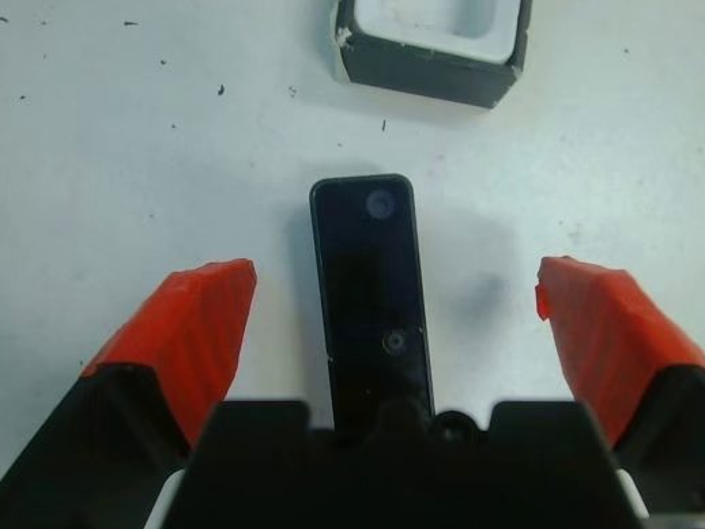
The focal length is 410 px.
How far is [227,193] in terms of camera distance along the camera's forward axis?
4.88 inches

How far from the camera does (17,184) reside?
0.410 feet

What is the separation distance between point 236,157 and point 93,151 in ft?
0.13

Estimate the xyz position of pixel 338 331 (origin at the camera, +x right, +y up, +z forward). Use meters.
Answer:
(-0.004, -0.018, 0.109)

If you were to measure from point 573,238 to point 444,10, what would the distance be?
78mm

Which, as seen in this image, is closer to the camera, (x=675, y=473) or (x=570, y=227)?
(x=675, y=473)

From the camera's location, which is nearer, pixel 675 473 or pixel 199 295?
pixel 675 473

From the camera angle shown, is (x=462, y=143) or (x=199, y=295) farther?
(x=462, y=143)

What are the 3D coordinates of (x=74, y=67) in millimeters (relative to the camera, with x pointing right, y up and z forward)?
(-77, 55, 127)

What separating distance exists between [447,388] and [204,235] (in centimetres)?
8.5

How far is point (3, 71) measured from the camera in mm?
127

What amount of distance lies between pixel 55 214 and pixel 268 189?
60mm

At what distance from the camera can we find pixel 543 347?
0.391 feet

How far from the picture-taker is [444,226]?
12.2 centimetres

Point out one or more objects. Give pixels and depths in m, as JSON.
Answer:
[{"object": "box", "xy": [422, 68], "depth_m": 0.109}]

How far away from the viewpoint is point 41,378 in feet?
0.40

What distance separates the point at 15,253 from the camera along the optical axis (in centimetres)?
12.4

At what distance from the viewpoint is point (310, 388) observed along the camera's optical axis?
4.75 inches
